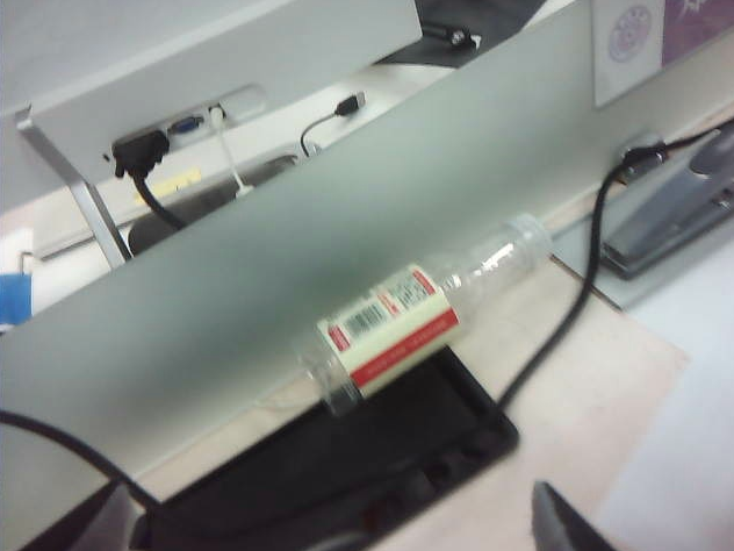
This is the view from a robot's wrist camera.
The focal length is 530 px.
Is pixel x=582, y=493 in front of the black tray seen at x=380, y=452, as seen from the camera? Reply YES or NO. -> YES
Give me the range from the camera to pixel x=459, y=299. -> About 37cm from the camera.
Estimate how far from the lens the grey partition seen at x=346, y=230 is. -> It's roughly 36cm from the lens.
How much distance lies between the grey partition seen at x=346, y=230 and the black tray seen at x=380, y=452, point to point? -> Looks like 15cm.
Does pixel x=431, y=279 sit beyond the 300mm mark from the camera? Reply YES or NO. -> YES
